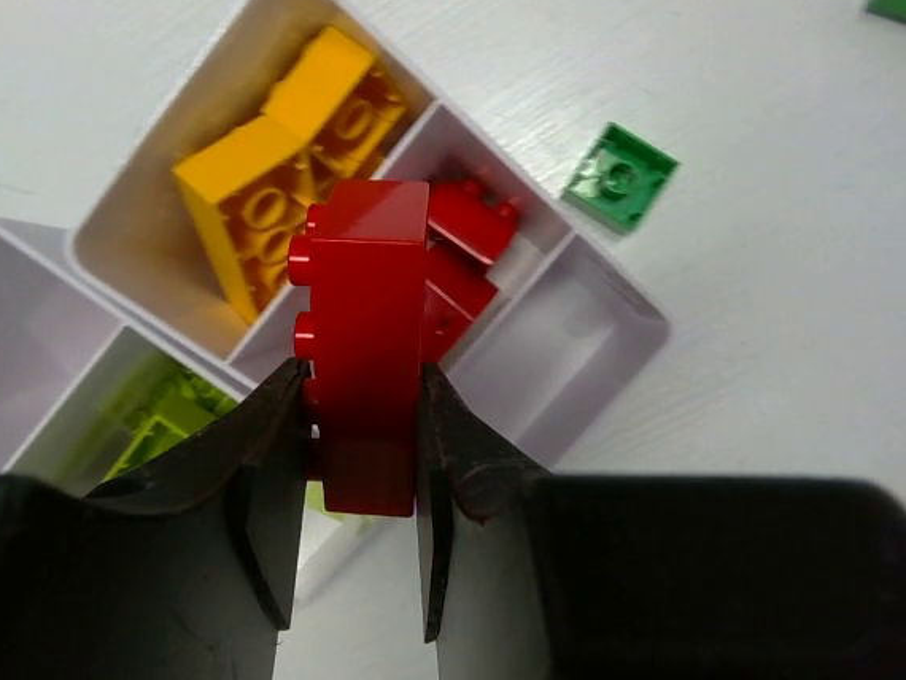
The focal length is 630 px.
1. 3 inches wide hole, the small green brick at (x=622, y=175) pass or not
Yes
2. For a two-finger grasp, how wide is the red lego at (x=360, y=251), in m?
0.02 metres or so.
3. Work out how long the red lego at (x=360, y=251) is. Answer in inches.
Somewhere around 3 inches.
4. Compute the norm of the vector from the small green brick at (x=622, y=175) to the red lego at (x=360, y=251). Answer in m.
Around 0.19 metres, point to point.
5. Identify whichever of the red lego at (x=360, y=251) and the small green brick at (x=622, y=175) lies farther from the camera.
The more distant is the small green brick.
